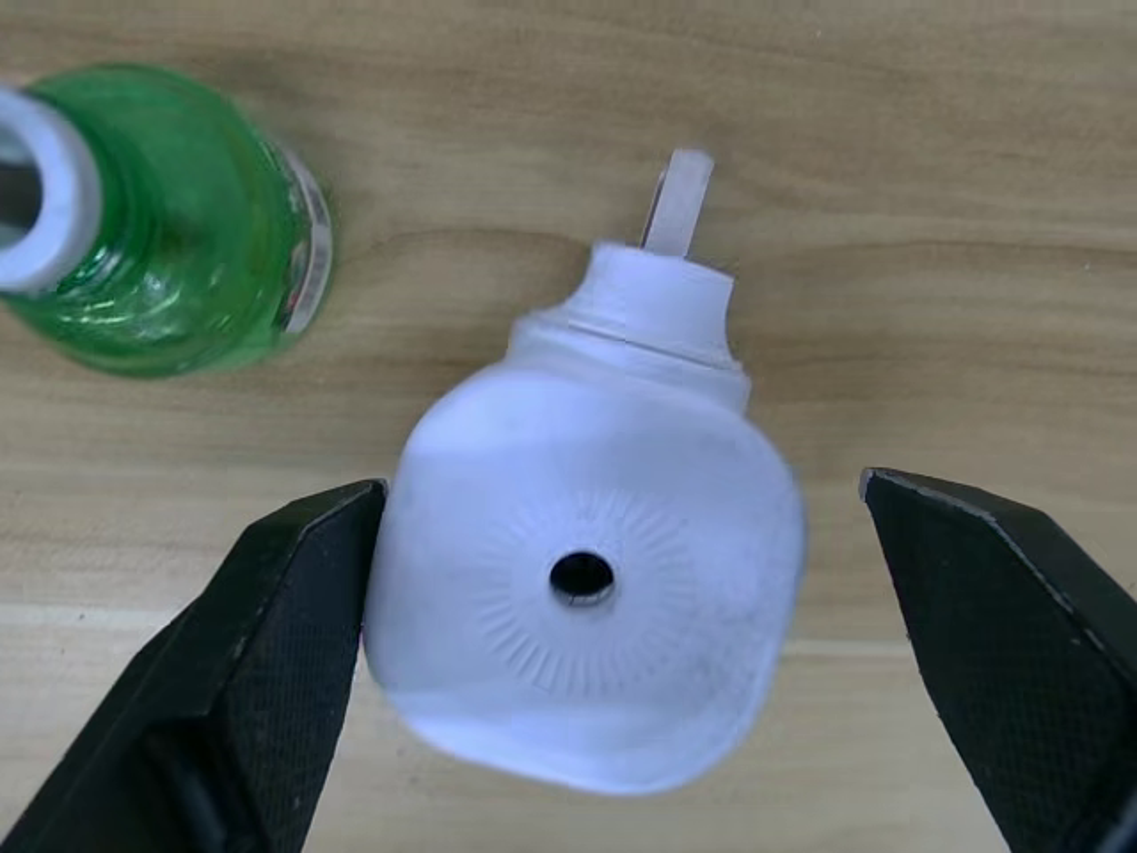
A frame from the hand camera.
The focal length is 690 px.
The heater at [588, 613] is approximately 5.0 cm in width.
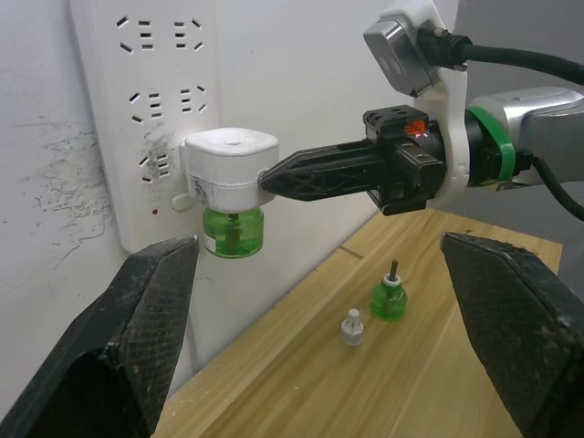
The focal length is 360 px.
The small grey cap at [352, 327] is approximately 2.5 cm in width.
